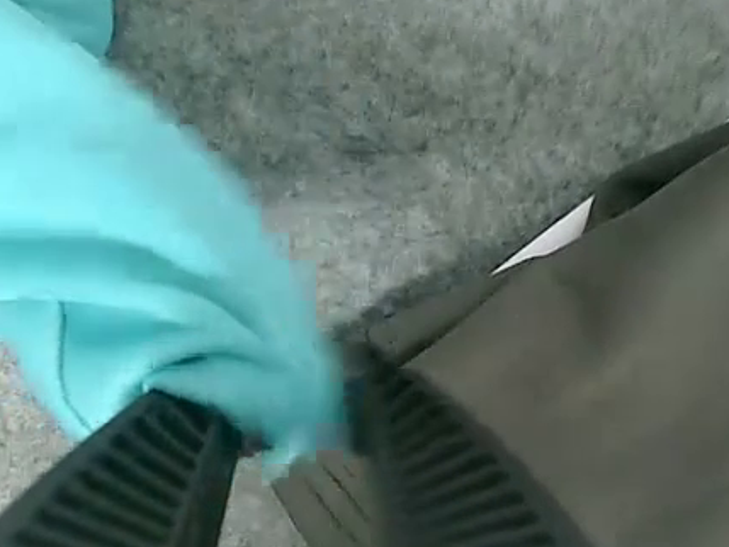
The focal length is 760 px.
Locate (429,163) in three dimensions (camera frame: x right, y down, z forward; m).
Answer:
(0.019, -0.032, 0.223)

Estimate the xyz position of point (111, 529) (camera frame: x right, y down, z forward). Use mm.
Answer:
(-29, 29, 88)

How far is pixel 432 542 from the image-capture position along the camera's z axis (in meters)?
0.09

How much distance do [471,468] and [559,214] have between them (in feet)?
0.48

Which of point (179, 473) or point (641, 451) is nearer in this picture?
point (179, 473)

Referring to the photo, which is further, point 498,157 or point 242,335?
point 498,157

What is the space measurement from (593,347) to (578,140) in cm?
6.3

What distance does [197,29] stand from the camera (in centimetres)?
20.5

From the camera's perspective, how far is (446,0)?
210 millimetres

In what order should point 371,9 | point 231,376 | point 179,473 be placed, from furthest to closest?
point 371,9 → point 231,376 → point 179,473

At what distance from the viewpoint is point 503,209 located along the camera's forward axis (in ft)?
0.76

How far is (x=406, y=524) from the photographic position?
0.09 metres

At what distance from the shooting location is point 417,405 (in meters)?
0.12

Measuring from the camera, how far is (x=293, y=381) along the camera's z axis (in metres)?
0.12

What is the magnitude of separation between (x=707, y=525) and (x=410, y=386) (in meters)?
0.14

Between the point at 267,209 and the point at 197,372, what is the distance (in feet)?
0.36

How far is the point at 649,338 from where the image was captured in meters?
0.21

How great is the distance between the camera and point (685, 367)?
210 millimetres

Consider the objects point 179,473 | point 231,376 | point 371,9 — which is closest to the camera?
point 179,473

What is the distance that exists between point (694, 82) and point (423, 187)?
8.5 centimetres

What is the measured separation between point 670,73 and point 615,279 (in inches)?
2.66

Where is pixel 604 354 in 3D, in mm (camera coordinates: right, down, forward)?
(63, 21, 206)

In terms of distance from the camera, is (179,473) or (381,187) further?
(381,187)
